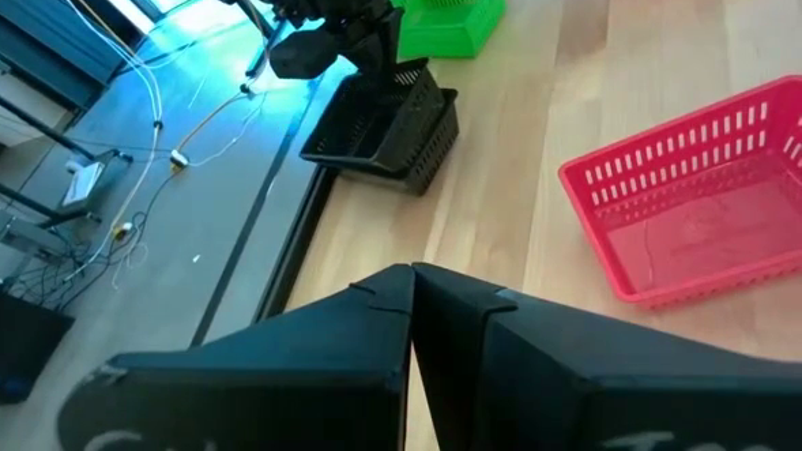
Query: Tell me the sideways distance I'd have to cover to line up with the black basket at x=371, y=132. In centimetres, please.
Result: left 1.0 cm
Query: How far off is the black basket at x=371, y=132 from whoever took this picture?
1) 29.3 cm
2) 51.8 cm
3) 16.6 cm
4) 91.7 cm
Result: 2
